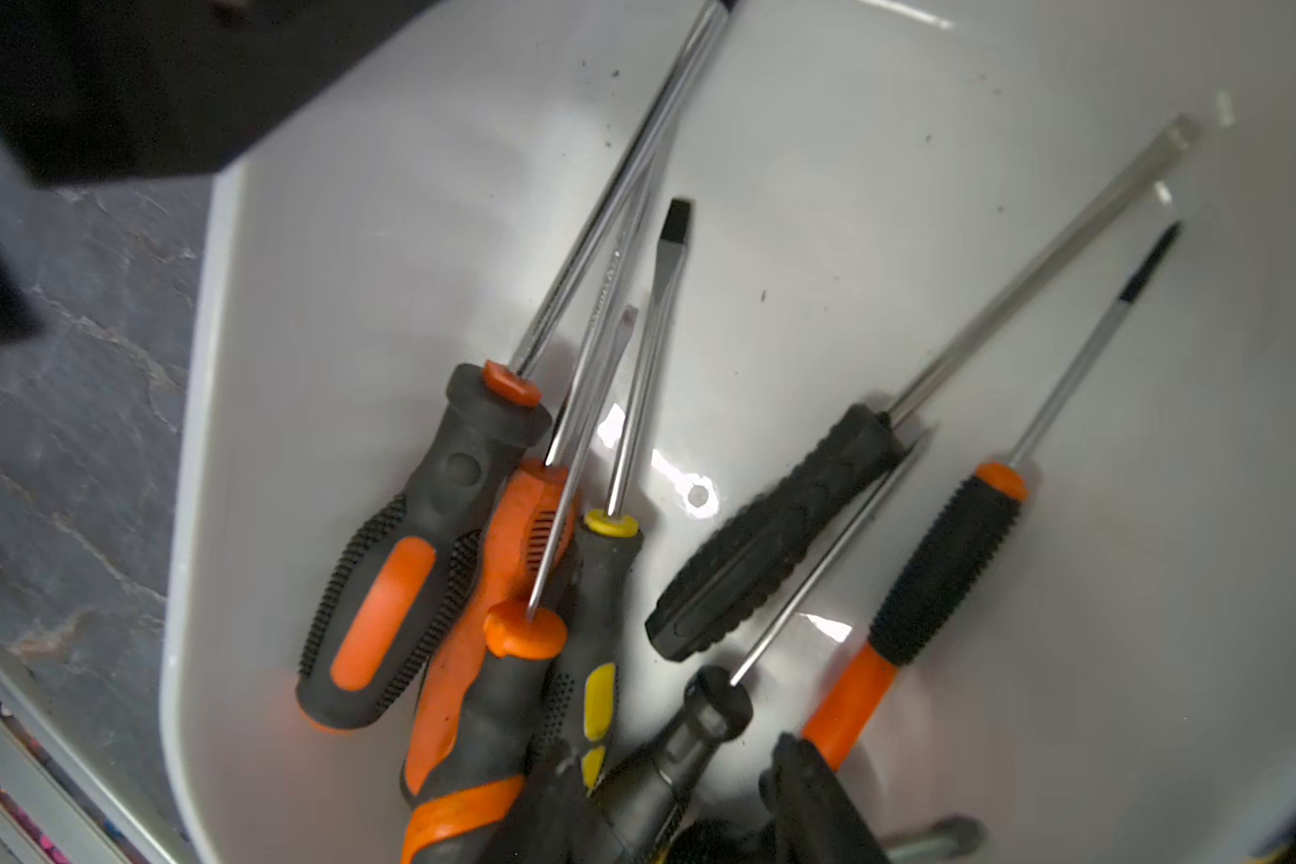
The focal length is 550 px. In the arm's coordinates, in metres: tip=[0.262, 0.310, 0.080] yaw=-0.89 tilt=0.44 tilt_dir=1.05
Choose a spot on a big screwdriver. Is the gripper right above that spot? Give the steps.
Big screwdriver: pixel (739, 566)
Going straight down, the gripper lands at: (703, 678)
Offset right in the picture ≈ 0.008 m
Offset up in the picture ≈ 0.028 m
Picture right, in the arm's axes = (cos(yaw), sin(yaw)) = (cos(-0.89), sin(-0.89)) = (0.629, -0.777)
Picture up, in the arm's axes = (-sin(yaw), cos(yaw)) = (0.777, 0.629)
Move = offset right × picture right + offset up × picture up = 0.008 × (0.629, -0.777) + 0.028 × (0.777, 0.629) = (0.027, 0.011) m
Goal = tip + move = (0.262, 0.310) + (0.027, 0.011) = (0.289, 0.321) m
Length of the move = √(0.027² + 0.011²) = 0.029 m
Lined up (within 0.02 m)? 0.029 ≥ 0.02, so no
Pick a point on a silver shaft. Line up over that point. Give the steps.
Silver shaft: pixel (901, 471)
Going straight down, the gripper lands at: (703, 678)
Offset right in the picture ≈ 0.046 m
Offset up in the picture ≈ 0.049 m
Picture right, in the arm's axes = (cos(yaw), sin(yaw)) = (cos(-0.89), sin(-0.89)) = (0.629, -0.777)
Picture up, in the arm's axes = (-sin(yaw), cos(yaw)) = (0.777, 0.629)
Move = offset right × picture right + offset up × picture up = 0.046 × (0.629, -0.777) + 0.049 × (0.777, 0.629) = (0.067, -0.005) m
Goal = tip + move = (0.262, 0.310) + (0.067, -0.005) = (0.329, 0.305) m
Length of the move = √(0.067² + (-0.005)²) = 0.067 m
Lined up before moving (within 0.02 m)? 0.067 ≥ 0.02, so no
